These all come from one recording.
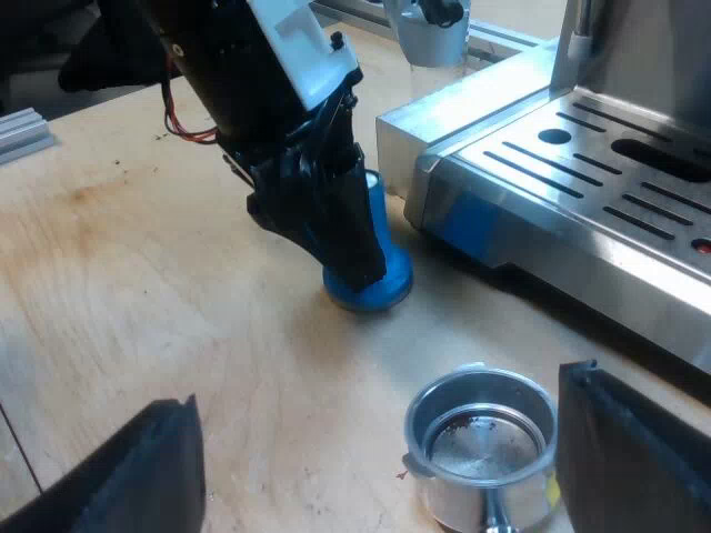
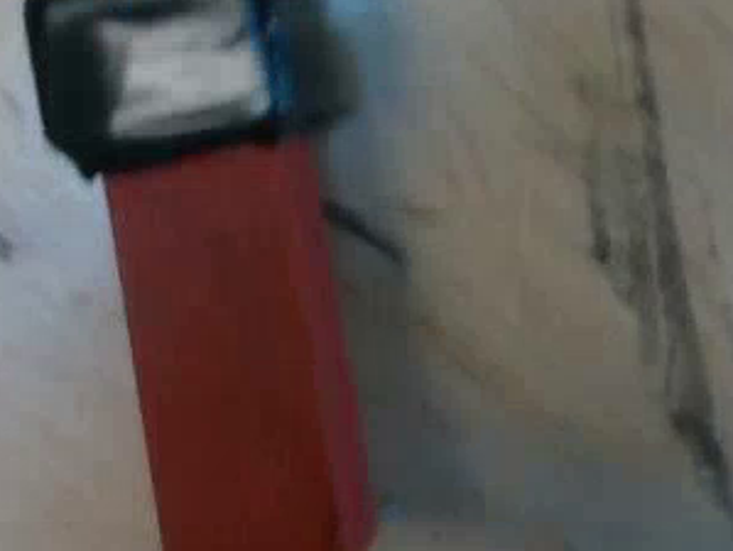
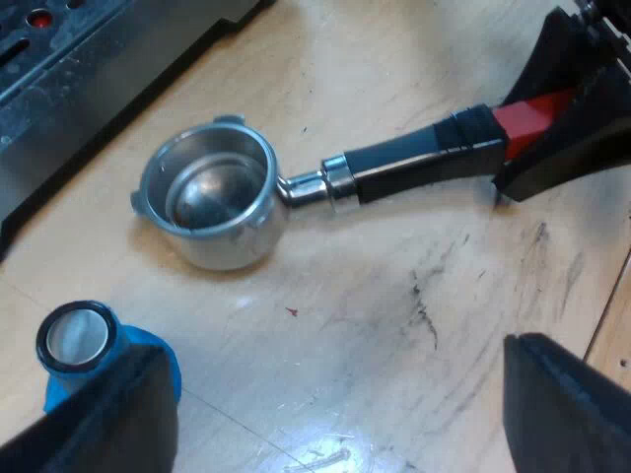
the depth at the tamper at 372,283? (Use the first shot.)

It's about 0.356 meters away.

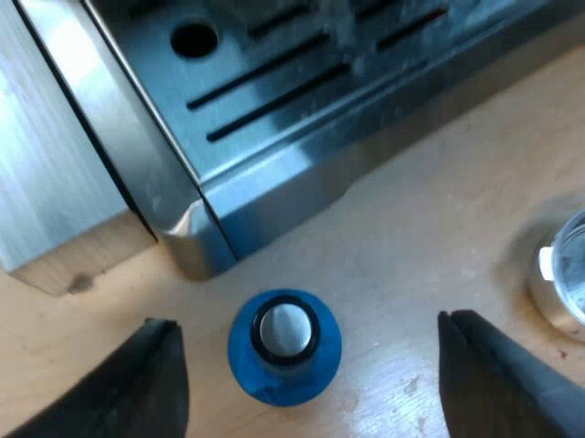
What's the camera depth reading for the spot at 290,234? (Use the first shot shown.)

Roughly 0.301 meters from the viewpoint.

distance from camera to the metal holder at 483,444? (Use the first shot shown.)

I'd say 0.276 meters.

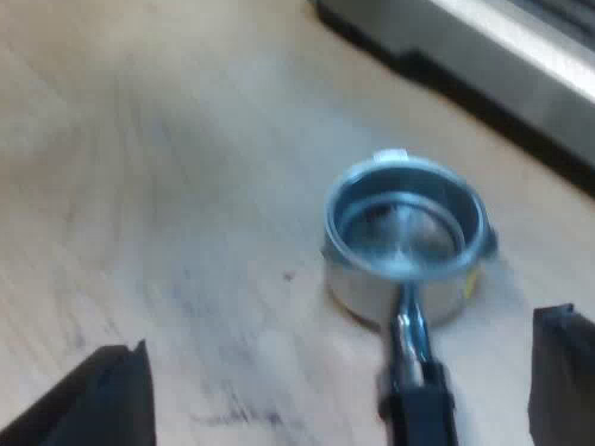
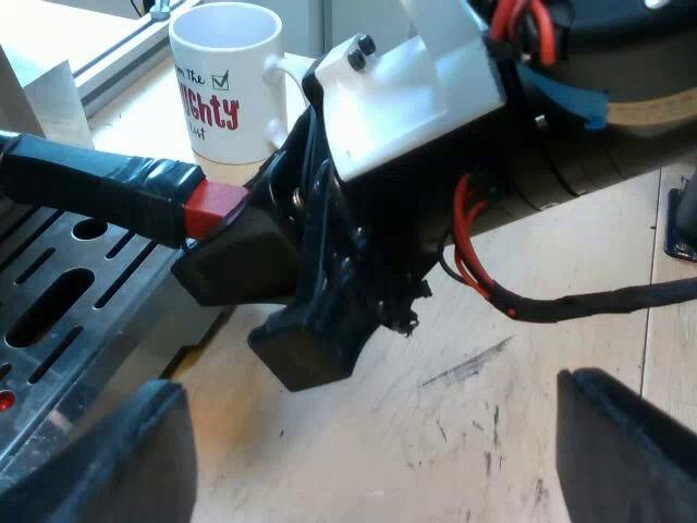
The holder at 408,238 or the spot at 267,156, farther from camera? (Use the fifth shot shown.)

The spot at 267,156 is deeper.

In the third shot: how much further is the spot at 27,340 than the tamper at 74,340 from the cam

By about 0.068 meters.

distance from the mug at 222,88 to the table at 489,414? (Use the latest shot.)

Looks like 0.290 meters.

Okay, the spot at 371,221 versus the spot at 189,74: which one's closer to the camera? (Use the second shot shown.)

The spot at 189,74 is closest.

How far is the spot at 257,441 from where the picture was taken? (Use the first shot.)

I'd say 0.310 meters.

